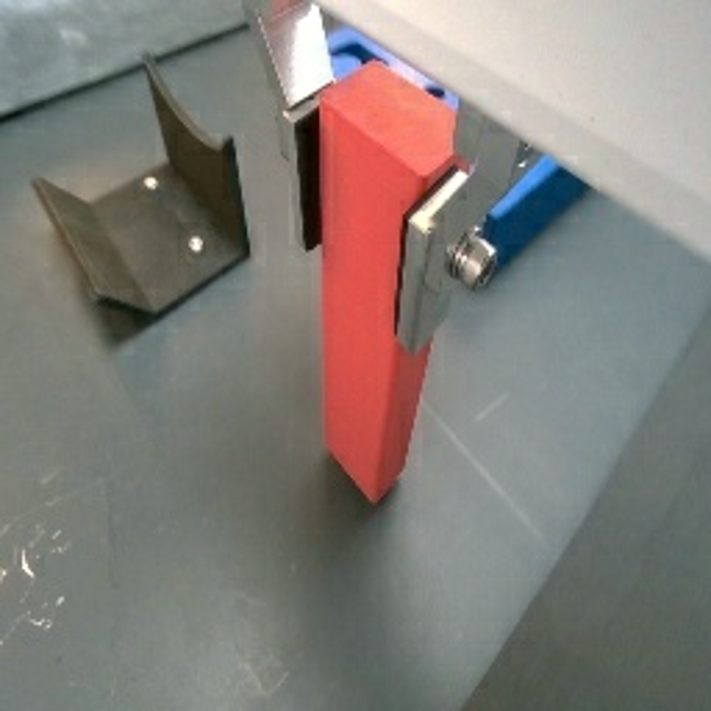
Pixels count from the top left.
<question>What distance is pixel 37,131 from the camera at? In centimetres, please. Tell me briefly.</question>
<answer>From the lens, pixel 37,131 is about 41 centimetres away.</answer>
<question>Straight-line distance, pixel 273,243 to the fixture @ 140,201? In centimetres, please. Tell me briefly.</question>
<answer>The vector from pixel 273,243 to the fixture @ 140,201 has a length of 11 centimetres.</answer>
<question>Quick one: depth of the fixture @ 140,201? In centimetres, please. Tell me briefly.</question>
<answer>Relative to the camera, the fixture @ 140,201 sits at a depth of 35 centimetres.</answer>
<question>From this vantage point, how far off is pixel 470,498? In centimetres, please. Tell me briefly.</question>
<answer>From where the picture was taken, pixel 470,498 is about 24 centimetres away.</answer>
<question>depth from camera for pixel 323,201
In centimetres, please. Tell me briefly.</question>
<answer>Pixel 323,201 appears at a camera distance of 15 centimetres.</answer>
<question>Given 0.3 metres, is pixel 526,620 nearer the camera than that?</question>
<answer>yep</answer>
